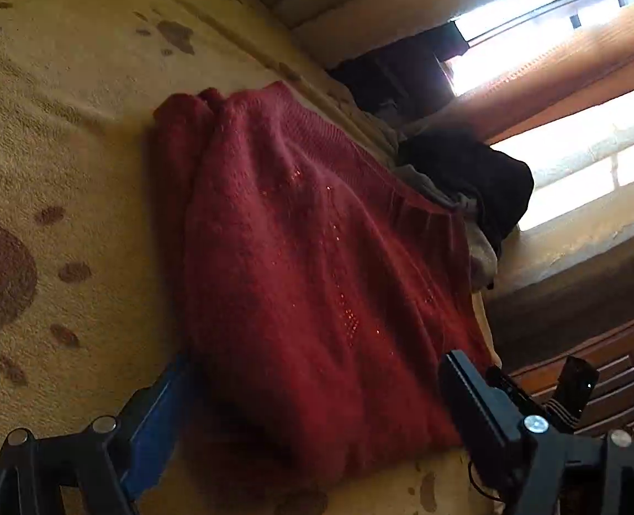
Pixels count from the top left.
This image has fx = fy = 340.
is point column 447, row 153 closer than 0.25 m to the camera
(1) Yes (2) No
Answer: (2) No
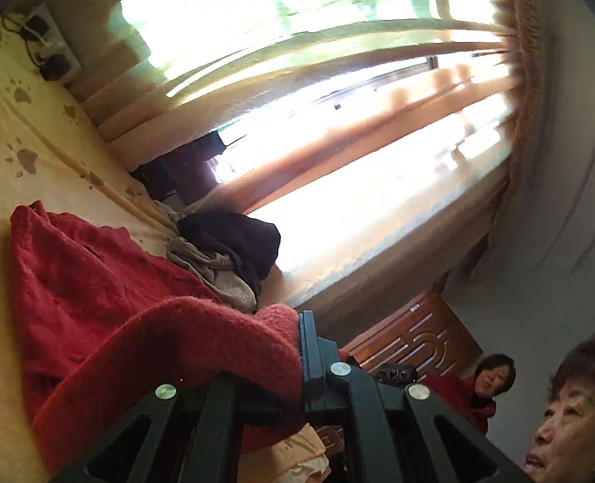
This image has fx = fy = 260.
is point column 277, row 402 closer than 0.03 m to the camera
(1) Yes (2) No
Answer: (2) No
